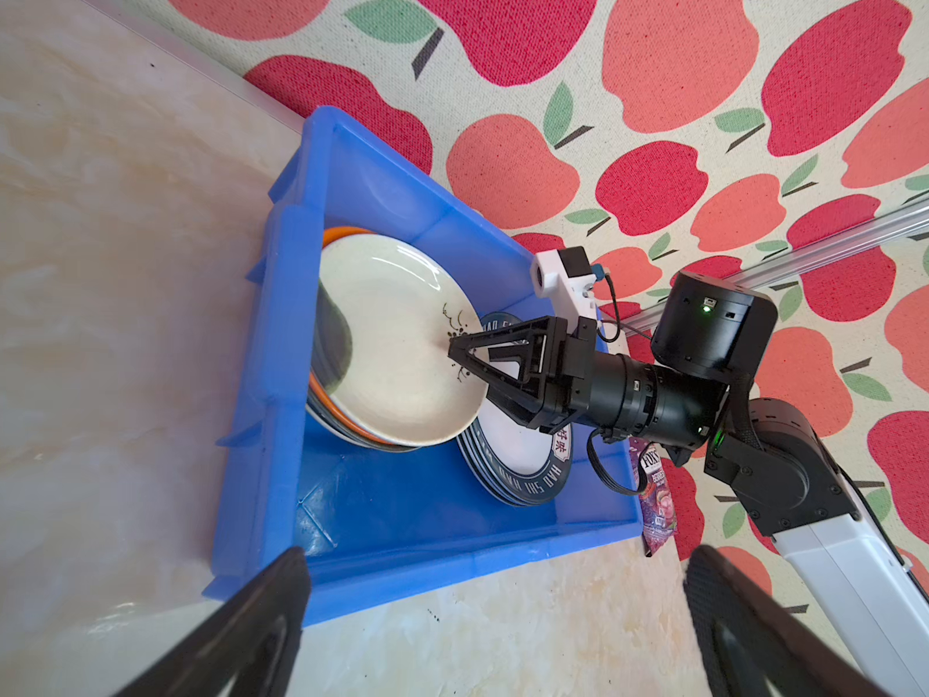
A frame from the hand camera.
Q: Looking at the image, is the green-rimmed plates at x=524, y=480 situated on the gripper's left or right?
A: Right
Q: Question for the scene: gripper goes 300 mm ahead in its facing direction — is the green-rimmed plates at x=524, y=480 still beyond it? Answer yes or no.
A: No
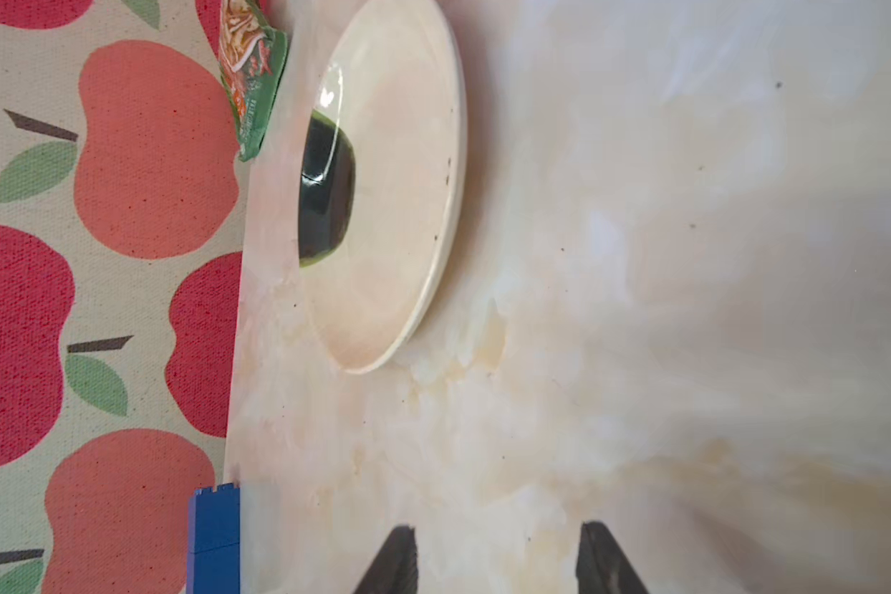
Q: Looking at the image, is the blue block at x=220, y=558 situated on the gripper's left or right?
A: Left
Q: Question for the scene: gripper goes 410 mm ahead in its facing direction — is the blue block at x=220, y=558 still beyond it? Answer yes or no.
A: No
